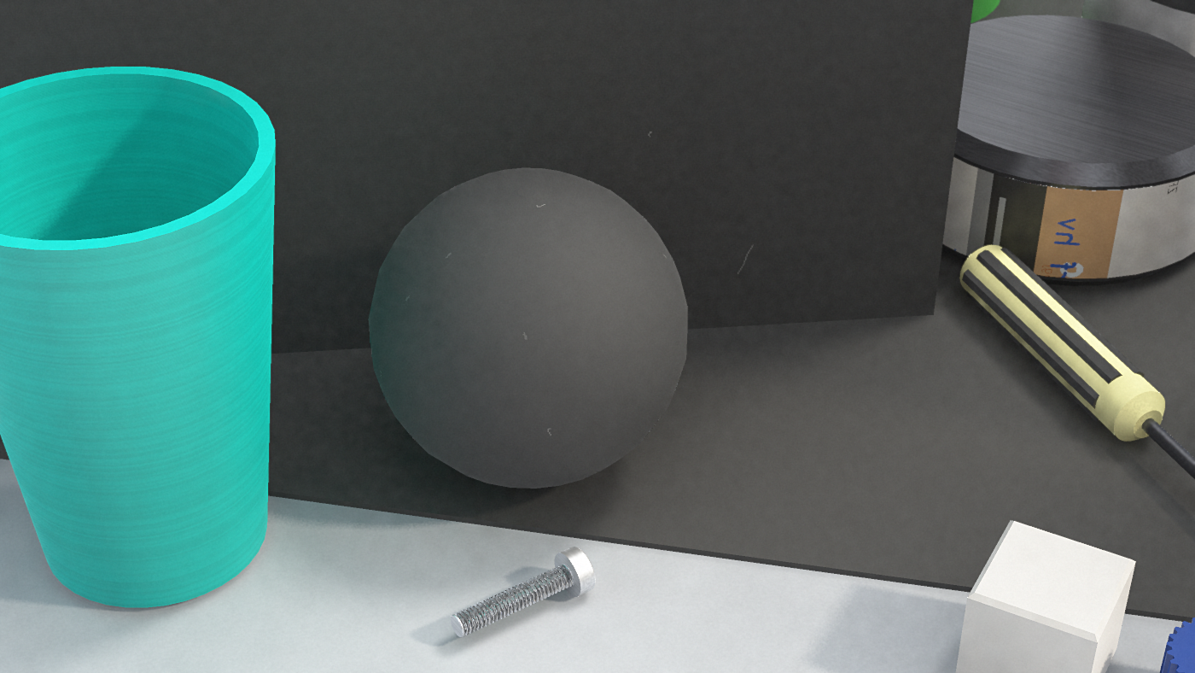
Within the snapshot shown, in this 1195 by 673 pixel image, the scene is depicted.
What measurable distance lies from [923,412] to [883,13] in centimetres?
9.0

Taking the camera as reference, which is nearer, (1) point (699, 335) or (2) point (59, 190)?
(2) point (59, 190)

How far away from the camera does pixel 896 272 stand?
473 mm

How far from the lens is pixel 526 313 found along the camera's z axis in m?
0.385

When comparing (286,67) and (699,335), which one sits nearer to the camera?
(286,67)

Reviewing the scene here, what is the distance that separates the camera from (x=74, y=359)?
35.3 cm

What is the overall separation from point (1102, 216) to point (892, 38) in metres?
0.077

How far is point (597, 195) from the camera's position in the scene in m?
0.405

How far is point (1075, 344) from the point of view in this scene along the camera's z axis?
17.65 inches

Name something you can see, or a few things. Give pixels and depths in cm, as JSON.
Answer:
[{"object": "cup", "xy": [137, 326], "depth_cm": 35.0}, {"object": "bolt", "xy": [530, 592], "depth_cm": 39.5}]

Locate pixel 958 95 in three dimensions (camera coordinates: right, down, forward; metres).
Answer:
(0.081, -0.054, 0.446)

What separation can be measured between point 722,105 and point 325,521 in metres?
0.125

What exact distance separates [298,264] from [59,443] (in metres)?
0.098

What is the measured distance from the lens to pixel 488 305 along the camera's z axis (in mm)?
386

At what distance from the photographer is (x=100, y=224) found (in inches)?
15.78

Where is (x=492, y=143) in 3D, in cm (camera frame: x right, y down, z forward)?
(-2.3, -4.3, 44.0)

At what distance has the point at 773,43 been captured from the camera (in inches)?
17.06

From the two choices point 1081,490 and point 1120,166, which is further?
point 1120,166
